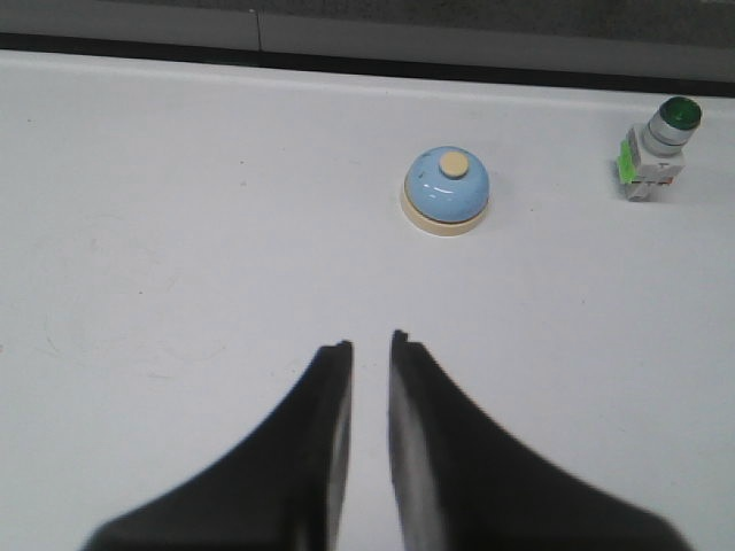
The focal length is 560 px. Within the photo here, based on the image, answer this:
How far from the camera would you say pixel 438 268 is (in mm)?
387

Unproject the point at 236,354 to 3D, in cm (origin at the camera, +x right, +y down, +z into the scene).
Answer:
(-8.1, 6.4, 34.6)

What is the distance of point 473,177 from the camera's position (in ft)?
1.252

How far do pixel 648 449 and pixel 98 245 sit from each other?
1.201ft

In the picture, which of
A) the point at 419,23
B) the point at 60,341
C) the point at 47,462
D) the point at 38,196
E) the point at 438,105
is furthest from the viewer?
the point at 438,105

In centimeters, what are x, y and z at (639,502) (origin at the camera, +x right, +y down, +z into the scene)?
(15.3, 14.2, 32.1)

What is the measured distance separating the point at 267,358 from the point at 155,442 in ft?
0.249

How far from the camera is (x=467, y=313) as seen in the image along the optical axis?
371 mm

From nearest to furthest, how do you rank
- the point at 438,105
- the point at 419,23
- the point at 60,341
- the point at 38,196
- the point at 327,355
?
the point at 327,355
the point at 60,341
the point at 38,196
the point at 419,23
the point at 438,105

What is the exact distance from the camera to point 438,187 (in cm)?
37.8

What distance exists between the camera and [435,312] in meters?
0.370

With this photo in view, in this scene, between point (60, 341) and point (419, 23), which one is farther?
point (419, 23)

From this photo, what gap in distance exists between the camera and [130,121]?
425 mm

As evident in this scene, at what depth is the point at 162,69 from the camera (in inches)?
17.83

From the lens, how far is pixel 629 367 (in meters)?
0.360

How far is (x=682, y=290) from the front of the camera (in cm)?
38.9

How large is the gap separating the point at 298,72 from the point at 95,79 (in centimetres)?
15.6

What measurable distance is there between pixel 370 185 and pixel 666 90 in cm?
27.6

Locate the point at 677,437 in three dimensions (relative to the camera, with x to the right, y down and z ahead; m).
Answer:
(0.184, 0.112, 0.339)

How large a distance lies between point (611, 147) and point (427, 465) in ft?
1.408

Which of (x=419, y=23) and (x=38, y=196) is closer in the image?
(x=38, y=196)

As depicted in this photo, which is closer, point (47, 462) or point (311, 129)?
point (47, 462)

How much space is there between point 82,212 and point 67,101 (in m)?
0.103
